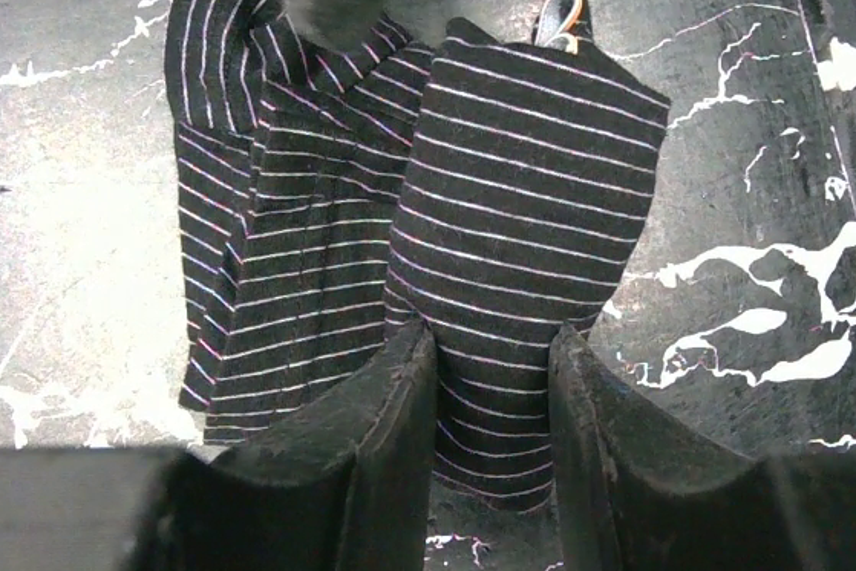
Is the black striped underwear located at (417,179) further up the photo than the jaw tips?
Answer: yes
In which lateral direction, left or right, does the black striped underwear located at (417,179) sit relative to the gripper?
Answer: left
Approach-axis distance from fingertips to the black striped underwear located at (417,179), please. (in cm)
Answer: 1.6
